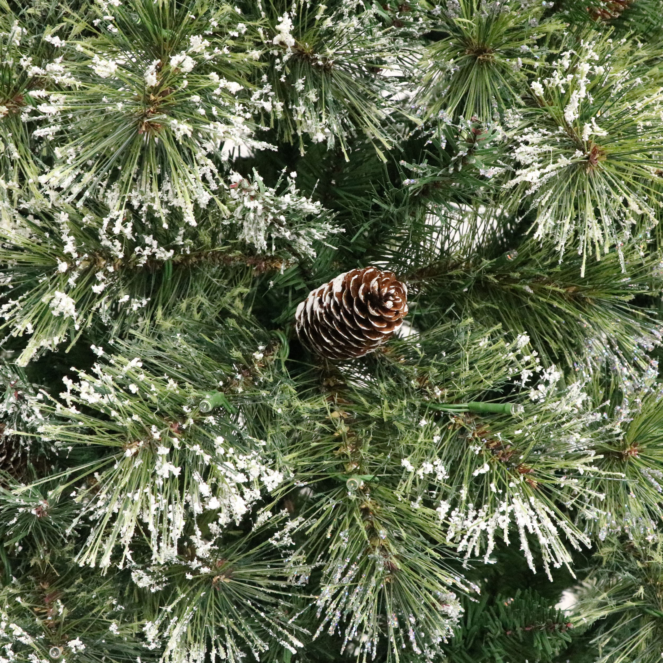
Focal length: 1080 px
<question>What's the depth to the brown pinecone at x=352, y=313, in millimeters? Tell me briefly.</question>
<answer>531 millimetres.</answer>
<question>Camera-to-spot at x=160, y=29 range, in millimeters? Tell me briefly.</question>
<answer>It's roughly 485 millimetres from the lens.</answer>
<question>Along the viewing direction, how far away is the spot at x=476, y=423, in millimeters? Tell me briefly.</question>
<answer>Approximately 545 millimetres.</answer>
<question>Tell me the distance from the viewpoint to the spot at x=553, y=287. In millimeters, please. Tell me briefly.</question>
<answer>The camera is 585 millimetres from the spot at x=553, y=287.</answer>
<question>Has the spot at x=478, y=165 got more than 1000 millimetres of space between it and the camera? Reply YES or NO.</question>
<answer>NO</answer>
